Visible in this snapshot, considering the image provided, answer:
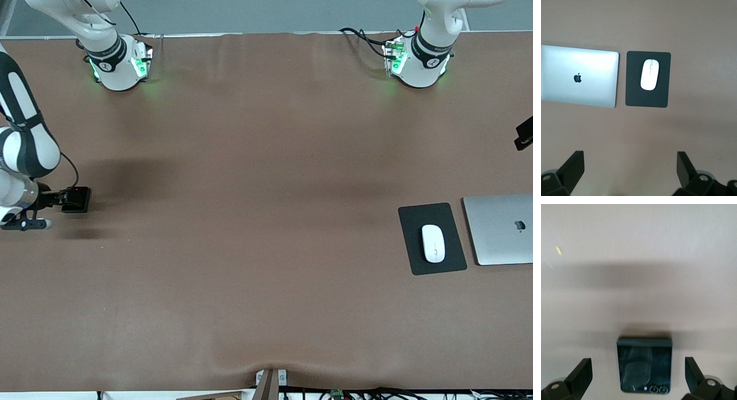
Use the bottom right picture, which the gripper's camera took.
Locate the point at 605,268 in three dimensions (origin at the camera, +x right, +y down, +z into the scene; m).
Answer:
(-0.039, -0.040, 0.191)

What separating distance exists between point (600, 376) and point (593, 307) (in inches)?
4.24

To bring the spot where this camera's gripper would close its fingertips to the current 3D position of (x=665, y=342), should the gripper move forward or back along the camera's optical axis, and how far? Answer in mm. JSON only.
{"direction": "forward", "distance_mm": 36}

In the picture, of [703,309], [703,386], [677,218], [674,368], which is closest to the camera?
[703,386]

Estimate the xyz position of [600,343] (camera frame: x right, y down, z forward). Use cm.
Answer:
(-5.3, 5.8, 22.1)

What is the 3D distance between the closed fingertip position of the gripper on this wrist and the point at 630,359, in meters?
0.049

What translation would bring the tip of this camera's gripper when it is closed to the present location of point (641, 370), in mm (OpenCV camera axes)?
(4, 32, 48)

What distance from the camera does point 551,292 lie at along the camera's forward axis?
0.682 ft

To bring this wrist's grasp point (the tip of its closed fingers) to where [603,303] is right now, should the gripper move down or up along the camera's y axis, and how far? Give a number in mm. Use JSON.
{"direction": "up", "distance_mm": 59}

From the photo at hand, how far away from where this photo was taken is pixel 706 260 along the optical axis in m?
0.174

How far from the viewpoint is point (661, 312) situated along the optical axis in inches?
7.77

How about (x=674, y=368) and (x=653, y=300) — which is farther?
(x=674, y=368)

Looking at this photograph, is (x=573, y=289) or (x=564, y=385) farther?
(x=573, y=289)

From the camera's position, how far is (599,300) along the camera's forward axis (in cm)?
20.3

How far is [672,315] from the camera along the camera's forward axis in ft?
0.647

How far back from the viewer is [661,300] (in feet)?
0.634

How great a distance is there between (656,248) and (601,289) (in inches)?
3.27

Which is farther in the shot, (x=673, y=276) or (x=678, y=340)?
(x=678, y=340)

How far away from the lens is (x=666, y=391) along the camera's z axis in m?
0.214

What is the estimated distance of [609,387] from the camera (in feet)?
0.791

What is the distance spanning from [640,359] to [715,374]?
0.108 m

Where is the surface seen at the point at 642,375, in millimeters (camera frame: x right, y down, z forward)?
(5, 100, 214)

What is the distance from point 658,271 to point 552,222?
5.17 inches

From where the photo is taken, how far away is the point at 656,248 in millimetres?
177

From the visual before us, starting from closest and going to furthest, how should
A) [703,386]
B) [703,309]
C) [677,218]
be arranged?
[703,386], [677,218], [703,309]

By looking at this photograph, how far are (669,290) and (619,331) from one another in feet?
0.282
